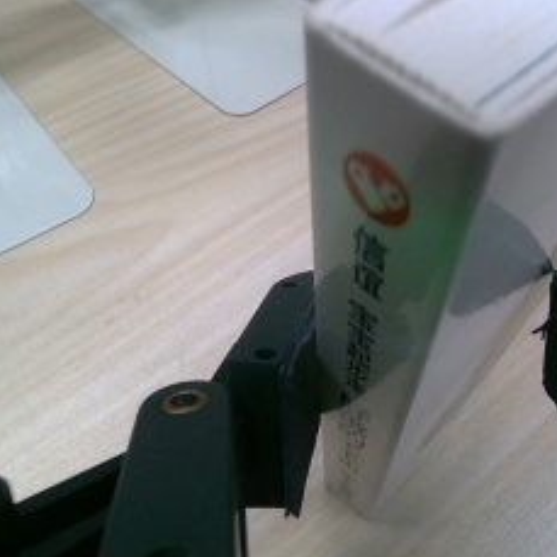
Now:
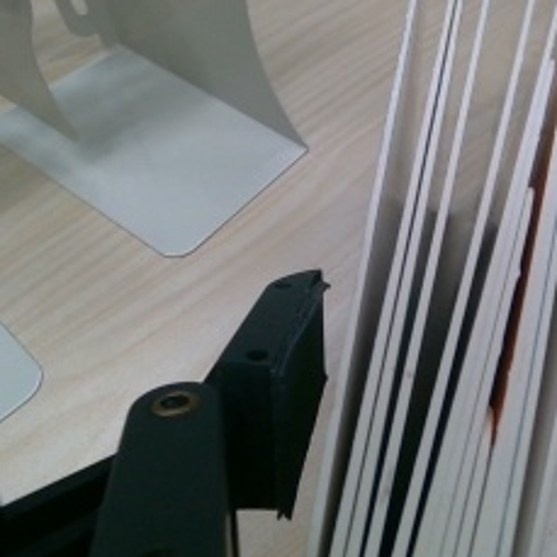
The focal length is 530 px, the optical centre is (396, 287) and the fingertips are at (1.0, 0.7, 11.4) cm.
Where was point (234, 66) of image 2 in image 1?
out of view
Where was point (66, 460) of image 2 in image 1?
[109, 271]
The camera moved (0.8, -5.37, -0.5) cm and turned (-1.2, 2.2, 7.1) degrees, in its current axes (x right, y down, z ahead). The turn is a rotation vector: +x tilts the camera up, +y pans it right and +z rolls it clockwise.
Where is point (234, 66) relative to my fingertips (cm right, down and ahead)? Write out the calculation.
In image 1: out of view, so can't triangulate
Depth ~ 24.5 cm
Right of the camera = (x - centre x) * depth / focal length = (234 - 396) * 24.5 / 530 = -7.5 cm
Down from the camera = (y - centre y) * depth / focal length = (66 - 287) * 24.5 / 530 = -10.2 cm
Offset = (right, down, depth) - fingertips = (-7.5, -10.2, 24.5) - (1.0, 0.7, 11.4) = (-8.5, -10.9, 13.1) cm
Between the fingers? no
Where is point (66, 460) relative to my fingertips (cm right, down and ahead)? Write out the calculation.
In image 1: (109, 271)
Lens distortion: small
Corrected for the turn = (109, 271) rotated by (1.2, -2.2, -7.1) degrees = (82, 297)
Shift in y = 297 - 460 = -163 px
Pixels from centre = 297 - 287 = 10 px
Depth = (focal length * move down - pixels from centre * move ahead) / shift = (530 * (-5.37) - 10 * (-0.5)) / (-163) = (-2846.1 - (-5)) / (-163) = -2841.1 / (-163) = 17.4 cm
Right of the camera ~ -11.0 cm
Down from the camera ~ 5.8 cm
Offset = (right, down, depth) - fingertips = (-11.0, 5.8, 17.4) - (1.0, 0.7, 11.4) = (-12.0, 5.1, 6.0) cm
Between the fingers? no
